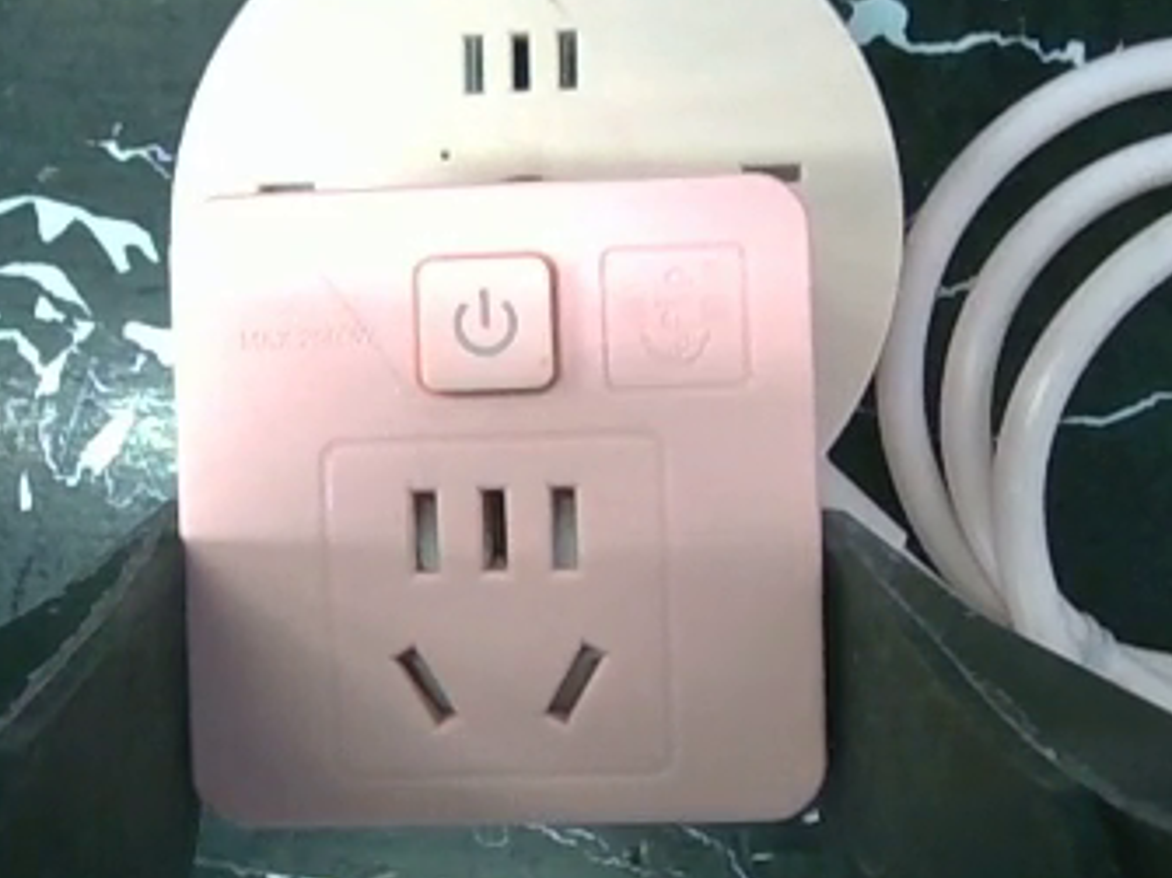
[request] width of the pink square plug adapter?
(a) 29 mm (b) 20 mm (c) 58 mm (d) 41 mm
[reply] c
